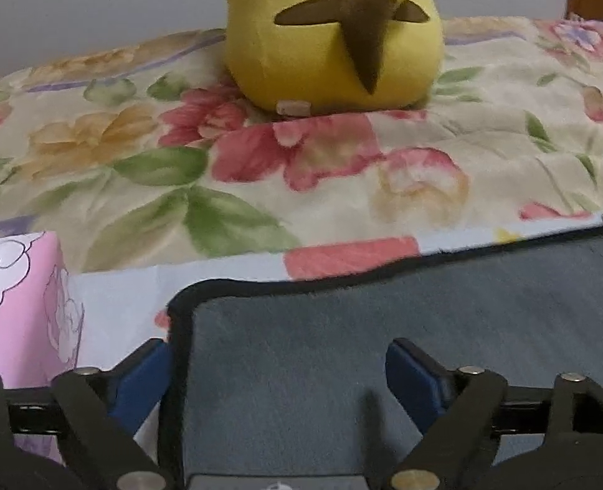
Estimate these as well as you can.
Q1. Farther one, pixel (x=559, y=289) or pixel (x=96, y=43)? Answer in JSON.
A1. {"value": "pixel (x=96, y=43)"}

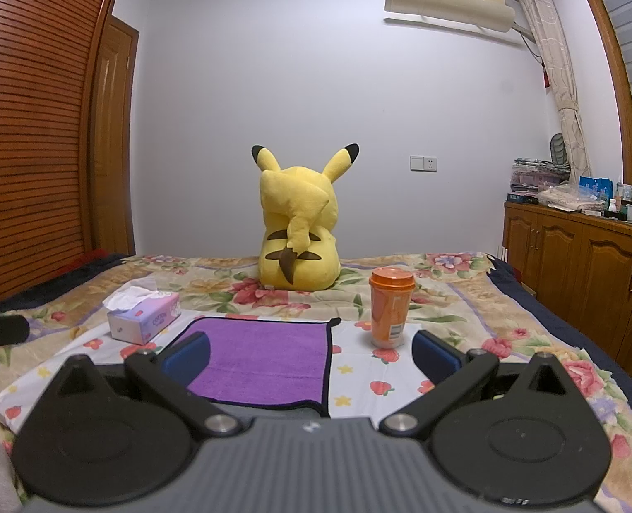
Q2. Farther one, pixel (x=314, y=360) or pixel (x=289, y=46)? Answer in JSON.
A2. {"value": "pixel (x=289, y=46)"}

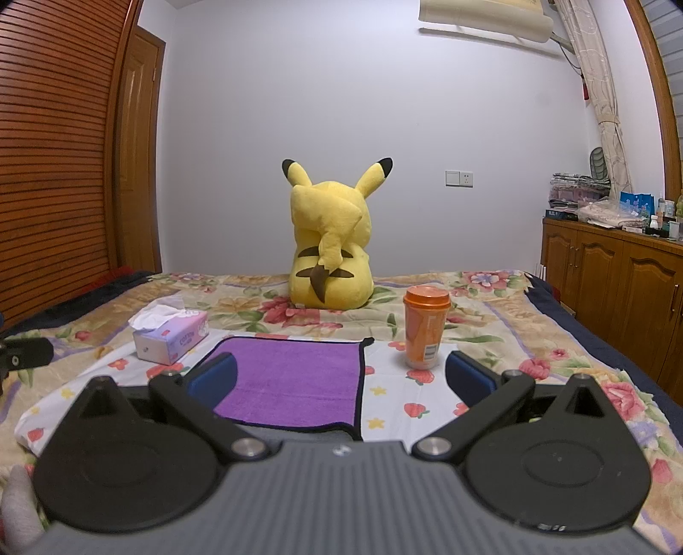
Q3. Farther one, pixel (x=185, y=34) or pixel (x=172, y=310)? Answer in JSON.
A3. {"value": "pixel (x=185, y=34)"}

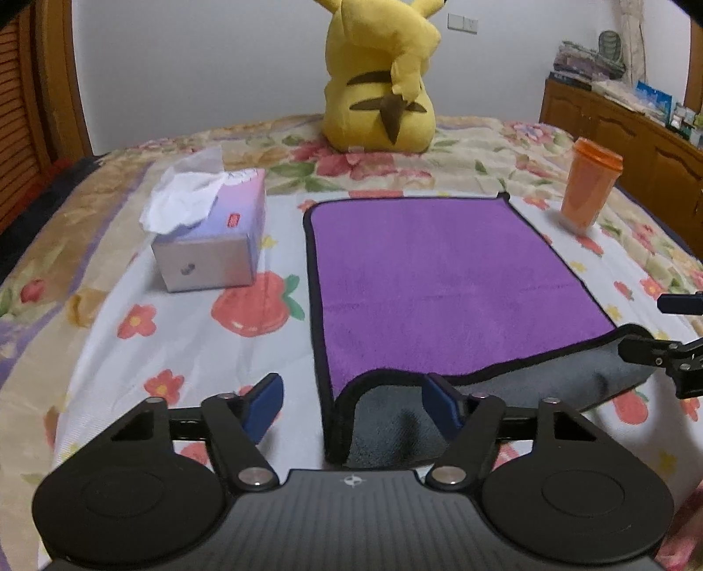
Q4. Farther one, pixel (x=343, y=276) or pixel (x=525, y=126)? Answer in JSON.
A4. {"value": "pixel (x=525, y=126)"}

